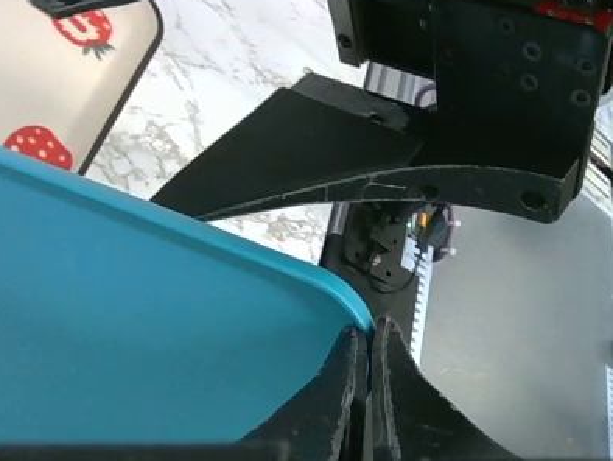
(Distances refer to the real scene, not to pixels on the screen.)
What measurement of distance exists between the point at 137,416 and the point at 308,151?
9.1 centimetres

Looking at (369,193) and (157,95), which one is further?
(157,95)

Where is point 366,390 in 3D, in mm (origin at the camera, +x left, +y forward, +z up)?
(-10, 102, -27)

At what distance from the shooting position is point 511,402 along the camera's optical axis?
2.145ft

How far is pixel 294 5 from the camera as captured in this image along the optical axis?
688 millimetres

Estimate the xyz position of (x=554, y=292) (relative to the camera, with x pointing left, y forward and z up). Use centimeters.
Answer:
(-33.3, 78.5, -8.2)

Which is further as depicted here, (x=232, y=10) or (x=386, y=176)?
(x=232, y=10)

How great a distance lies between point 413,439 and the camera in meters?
0.075

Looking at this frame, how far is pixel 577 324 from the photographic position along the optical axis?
790 millimetres

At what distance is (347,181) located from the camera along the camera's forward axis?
0.182m

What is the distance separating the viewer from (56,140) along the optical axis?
465 mm

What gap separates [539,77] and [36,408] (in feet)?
0.548

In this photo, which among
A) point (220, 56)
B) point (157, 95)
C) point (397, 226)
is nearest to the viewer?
point (157, 95)

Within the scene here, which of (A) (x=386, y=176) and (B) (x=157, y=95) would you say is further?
(B) (x=157, y=95)

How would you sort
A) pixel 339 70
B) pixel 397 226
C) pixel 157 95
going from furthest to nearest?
pixel 339 70 → pixel 397 226 → pixel 157 95

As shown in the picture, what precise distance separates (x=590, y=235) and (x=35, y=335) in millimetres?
892

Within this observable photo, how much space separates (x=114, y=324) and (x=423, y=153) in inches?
3.90

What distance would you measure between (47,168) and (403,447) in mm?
115

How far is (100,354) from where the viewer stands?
0.169m

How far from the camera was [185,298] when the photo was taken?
0.518 feet

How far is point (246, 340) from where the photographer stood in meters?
0.158

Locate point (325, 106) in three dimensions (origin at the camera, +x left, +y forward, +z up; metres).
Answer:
(-0.007, 0.203, 0.041)

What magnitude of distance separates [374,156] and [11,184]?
0.096 meters
